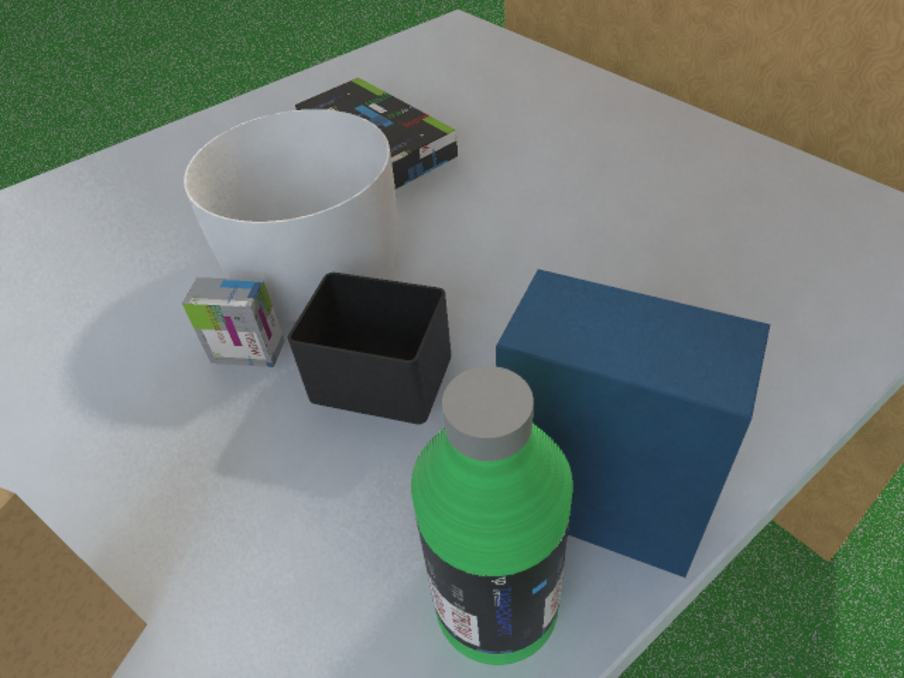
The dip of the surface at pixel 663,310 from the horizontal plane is 0°.
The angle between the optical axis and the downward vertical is 44°.
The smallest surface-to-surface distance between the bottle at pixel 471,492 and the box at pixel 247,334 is 18.4 cm.
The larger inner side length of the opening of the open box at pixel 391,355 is 7.6 cm.
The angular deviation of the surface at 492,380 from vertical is 90°.
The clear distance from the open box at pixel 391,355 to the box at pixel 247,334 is 3.4 cm.
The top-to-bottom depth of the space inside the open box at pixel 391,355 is 5.5 cm.
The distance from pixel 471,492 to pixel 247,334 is 25.2 cm.
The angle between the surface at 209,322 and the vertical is 0°.
